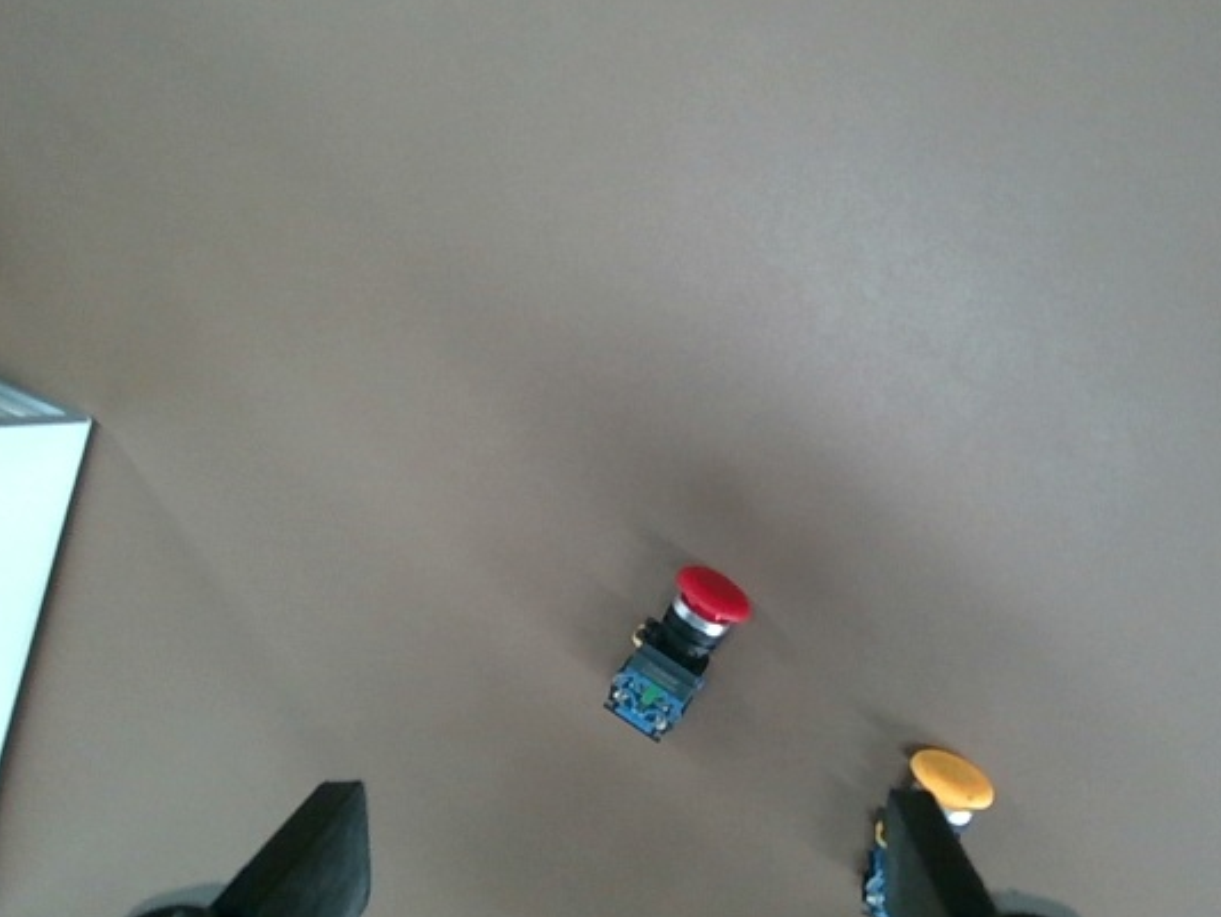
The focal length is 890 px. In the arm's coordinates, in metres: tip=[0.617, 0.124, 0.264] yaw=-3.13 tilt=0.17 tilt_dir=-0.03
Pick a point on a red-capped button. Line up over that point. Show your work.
Red-capped button: at (705, 588)
Spot straight below the gripper: (758, 551)
Offset right in the picture ~ -0.024 m
Offset up in the picture ~ -0.015 m
Picture right, in the arm's axes = (cos(yaw), sin(yaw)) = (cos(-3.13), sin(-3.13)) = (-1.000, -0.012)
Picture up, in the arm's axes = (-sin(yaw), cos(yaw)) = (0.012, -1.000)
Move = offset right * picture right + offset up * picture up = -0.024 * (-1.000, -0.012) + (-0.015) * (0.012, -1.000) = (0.024, 0.015) m
New position = tip + move = (0.617, 0.124) + (0.024, 0.015) = (0.641, 0.139) m
Distance to move = sqrt(0.024**2 + 0.015**2) = 0.028 m
Already lined up (within 0.02 m)? 0.028 >= 0.02, so no
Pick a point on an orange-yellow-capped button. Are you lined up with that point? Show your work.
Orange-yellow-capped button: at (959, 787)
Spot straight below the gripper: (758, 551)
Offset right in the picture ~ 0.091 m
Offset up in the picture ~ -0.103 m
Picture right, in the arm's axes = (cos(yaw), sin(yaw)) = (cos(-3.13), sin(-3.13)) = (-1.000, -0.012)
Picture up, in the arm's axes = (-sin(yaw), cos(yaw)) = (0.012, -1.000)
Move = offset right * picture right + offset up * picture up = 0.091 * (-1.000, -0.012) + (-0.103) * (0.012, -1.000) = (-0.092, 0.102) m
New position = tip + move = (0.617, 0.124) + (-0.092, 0.102) = (0.525, 0.226) m
Distance to move = sqrt((-0.092)**2 + 0.102**2) = 0.137 m
Lined up (within 0.02 m)? 0.137 >= 0.02, so no
